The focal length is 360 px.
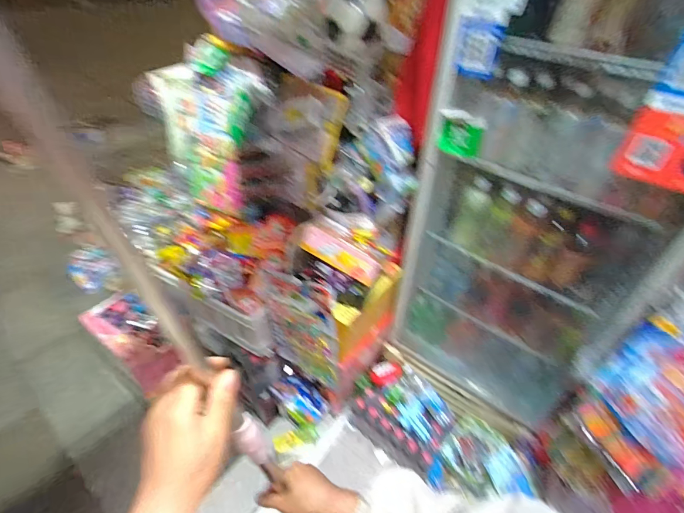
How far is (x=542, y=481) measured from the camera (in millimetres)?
1099

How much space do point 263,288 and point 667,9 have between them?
115.8cm

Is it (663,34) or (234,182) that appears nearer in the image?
(663,34)

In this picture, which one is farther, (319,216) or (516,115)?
(319,216)

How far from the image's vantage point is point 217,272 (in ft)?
4.044

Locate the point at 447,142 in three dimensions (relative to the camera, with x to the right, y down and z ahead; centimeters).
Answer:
(25.4, -27.2, 87.3)

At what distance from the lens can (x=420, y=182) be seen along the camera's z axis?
1002 mm

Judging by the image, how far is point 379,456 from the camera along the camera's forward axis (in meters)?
1.355

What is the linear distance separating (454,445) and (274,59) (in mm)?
1372

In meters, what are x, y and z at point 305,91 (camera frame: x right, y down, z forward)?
(-0.107, -0.482, 1.068)

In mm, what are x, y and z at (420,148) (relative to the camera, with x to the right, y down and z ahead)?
(207, -284, 958)

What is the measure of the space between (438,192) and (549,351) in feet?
1.935

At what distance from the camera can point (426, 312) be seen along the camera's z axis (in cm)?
129.5

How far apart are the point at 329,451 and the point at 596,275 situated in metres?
1.068

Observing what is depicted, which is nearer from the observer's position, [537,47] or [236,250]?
[537,47]

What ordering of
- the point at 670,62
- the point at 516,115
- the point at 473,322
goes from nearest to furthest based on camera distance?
the point at 670,62
the point at 516,115
the point at 473,322

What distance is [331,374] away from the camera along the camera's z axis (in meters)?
1.223

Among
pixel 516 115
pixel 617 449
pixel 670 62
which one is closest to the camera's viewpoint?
pixel 670 62

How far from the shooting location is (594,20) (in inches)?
28.65

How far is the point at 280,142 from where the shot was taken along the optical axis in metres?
1.202

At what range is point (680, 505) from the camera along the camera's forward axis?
2.227 feet

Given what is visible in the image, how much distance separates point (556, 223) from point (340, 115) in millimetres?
661

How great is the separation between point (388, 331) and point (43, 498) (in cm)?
142.4
